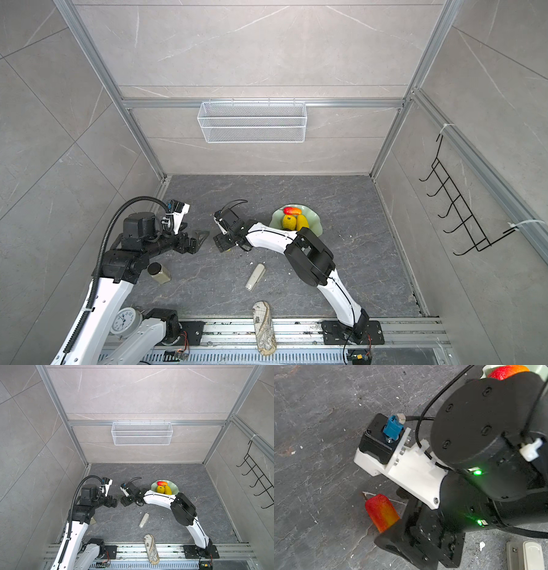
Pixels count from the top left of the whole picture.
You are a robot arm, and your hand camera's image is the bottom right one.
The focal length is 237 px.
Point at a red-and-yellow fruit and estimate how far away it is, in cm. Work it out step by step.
Position in the image: (382, 512)
Opposite edges: (370, 518), (393, 505)
Size in the image = sqrt((393 - 370)**2 + (518 - 505)**2) = 26 px
Real size ~ 3.4 cm
Depth = focal length * real size / size in the image = 237 * 3.4 / 26 = 31.0 cm
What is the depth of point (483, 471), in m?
0.139
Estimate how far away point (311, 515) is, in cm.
33.5
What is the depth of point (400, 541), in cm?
21.5
